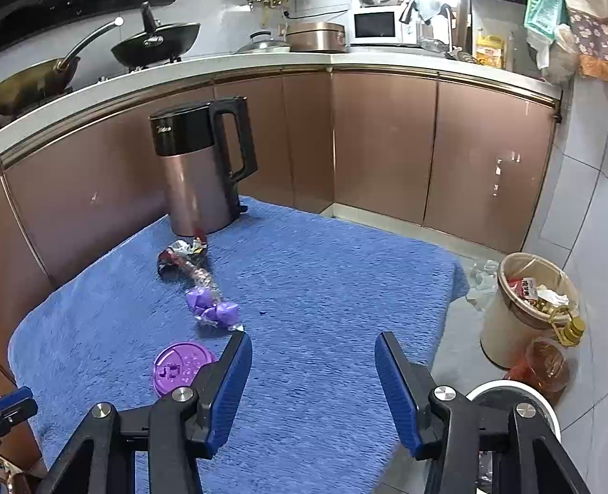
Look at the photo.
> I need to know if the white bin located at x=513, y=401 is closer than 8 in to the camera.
No
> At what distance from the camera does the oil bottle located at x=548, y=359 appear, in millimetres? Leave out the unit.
457
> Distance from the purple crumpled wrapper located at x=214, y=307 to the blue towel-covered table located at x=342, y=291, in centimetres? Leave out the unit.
17
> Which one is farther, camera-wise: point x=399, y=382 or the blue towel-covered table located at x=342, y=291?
blue towel-covered table located at x=342, y=291
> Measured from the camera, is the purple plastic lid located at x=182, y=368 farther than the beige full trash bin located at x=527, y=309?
No
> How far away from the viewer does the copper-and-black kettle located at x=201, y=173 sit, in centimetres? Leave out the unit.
48
